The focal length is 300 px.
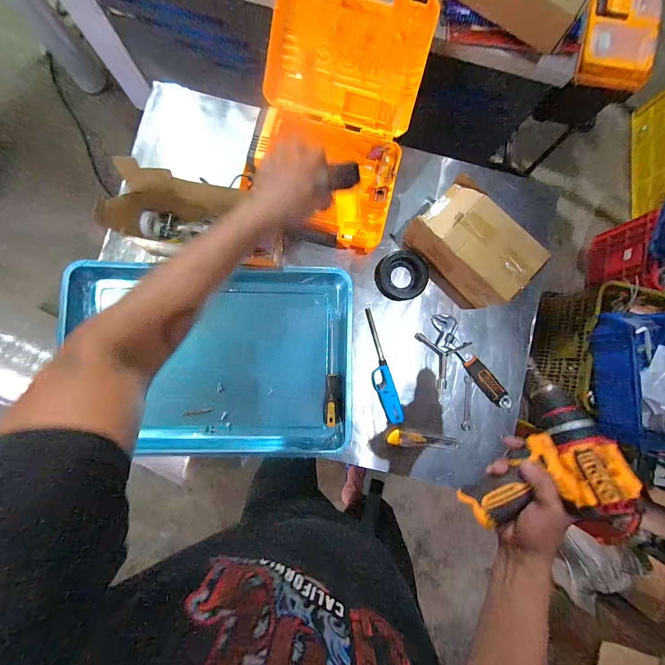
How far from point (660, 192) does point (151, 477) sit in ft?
8.425

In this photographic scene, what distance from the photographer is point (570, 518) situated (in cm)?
34.1

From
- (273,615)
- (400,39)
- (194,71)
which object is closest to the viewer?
(273,615)

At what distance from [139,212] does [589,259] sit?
189.1 cm

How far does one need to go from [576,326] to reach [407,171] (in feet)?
3.341

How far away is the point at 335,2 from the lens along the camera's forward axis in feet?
2.017

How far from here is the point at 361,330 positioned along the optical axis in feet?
2.291

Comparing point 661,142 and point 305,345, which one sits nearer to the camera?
point 305,345

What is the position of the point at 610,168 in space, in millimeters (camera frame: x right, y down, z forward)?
(1403, -828, 1536)

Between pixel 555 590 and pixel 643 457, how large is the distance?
1.341m

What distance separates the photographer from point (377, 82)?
0.659 metres

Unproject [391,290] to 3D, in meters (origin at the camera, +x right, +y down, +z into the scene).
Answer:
(0.136, -0.097, 0.697)

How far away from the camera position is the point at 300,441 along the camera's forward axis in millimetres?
660

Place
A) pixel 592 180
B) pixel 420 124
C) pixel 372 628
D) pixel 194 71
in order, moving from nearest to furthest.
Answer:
pixel 372 628 → pixel 420 124 → pixel 194 71 → pixel 592 180

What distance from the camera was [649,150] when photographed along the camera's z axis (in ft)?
4.928

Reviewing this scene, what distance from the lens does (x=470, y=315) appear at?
0.698m

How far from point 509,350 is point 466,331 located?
10.8 centimetres

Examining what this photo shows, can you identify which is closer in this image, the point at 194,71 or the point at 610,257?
the point at 194,71

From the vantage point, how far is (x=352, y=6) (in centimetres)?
61.8

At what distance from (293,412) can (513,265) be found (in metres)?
0.529

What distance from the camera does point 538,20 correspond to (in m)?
0.582

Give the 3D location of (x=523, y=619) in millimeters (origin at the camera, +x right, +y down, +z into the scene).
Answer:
(218, 327, 348)
